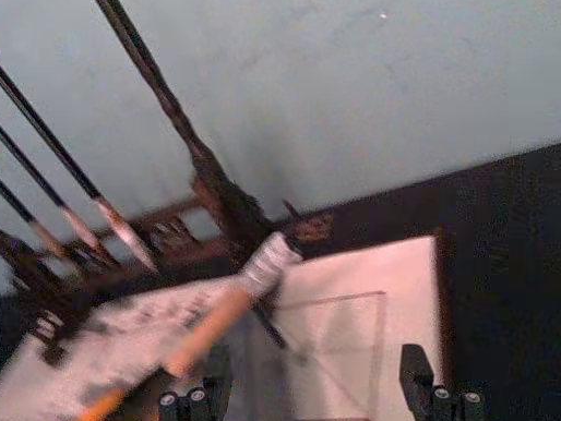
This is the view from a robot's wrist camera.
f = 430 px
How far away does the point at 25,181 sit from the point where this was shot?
21.7in
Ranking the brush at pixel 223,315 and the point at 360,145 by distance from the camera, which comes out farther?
the point at 360,145
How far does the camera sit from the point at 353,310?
12.2in
